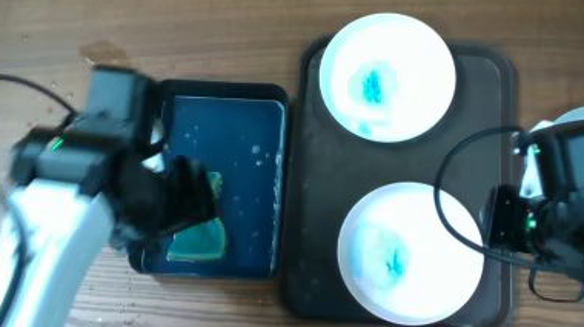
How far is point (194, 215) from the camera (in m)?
0.670
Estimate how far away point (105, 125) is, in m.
0.567
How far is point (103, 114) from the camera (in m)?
0.568
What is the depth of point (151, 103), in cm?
61.2
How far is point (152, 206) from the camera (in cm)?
63.7
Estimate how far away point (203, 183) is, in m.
0.696
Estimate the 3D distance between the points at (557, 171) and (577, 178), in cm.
2.4
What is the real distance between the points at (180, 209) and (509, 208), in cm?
32.6
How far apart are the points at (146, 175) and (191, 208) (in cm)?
6.0
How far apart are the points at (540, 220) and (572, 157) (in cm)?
9.1
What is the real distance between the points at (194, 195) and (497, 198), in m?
0.299
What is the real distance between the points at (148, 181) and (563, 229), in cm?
36.1
